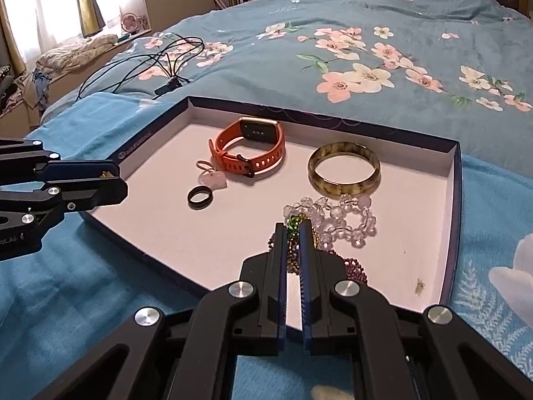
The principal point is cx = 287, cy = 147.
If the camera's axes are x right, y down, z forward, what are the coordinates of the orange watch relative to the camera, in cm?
(-3.5, -2.8, 29.2)
